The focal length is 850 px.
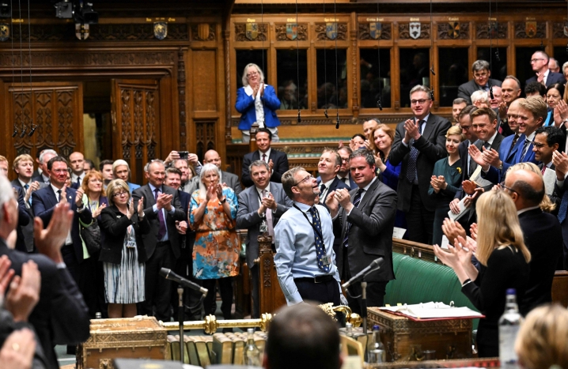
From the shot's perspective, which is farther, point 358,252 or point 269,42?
point 269,42

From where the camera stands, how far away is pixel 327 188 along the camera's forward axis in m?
8.91

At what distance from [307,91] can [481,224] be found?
37.6 ft

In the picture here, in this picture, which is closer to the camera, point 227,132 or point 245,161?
point 245,161

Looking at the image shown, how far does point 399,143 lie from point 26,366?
280 inches

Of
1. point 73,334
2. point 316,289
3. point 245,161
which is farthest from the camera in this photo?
point 245,161

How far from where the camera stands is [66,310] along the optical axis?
3222 millimetres

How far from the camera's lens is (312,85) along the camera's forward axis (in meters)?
15.5

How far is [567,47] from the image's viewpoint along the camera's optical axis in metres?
14.3

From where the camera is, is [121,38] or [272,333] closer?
[272,333]

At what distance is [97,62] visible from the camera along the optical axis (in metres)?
14.5

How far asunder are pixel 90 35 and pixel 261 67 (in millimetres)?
3046

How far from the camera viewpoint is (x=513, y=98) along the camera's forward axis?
33.4ft

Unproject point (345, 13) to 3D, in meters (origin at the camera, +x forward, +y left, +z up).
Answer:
(15.40, -1.11, 3.08)

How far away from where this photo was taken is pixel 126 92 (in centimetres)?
1433

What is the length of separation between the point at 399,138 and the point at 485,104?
1.24 metres

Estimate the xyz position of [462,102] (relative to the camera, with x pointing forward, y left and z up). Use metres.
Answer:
(10.71, -2.24, 1.03)

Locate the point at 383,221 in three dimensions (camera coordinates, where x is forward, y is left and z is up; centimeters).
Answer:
(686, -80, -30)

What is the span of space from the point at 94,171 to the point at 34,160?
5.04m

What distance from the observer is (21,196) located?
9.18 m

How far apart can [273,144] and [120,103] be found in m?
2.62

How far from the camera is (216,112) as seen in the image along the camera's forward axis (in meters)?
14.9

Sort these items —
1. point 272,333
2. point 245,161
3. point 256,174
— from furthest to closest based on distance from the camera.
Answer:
point 245,161
point 256,174
point 272,333
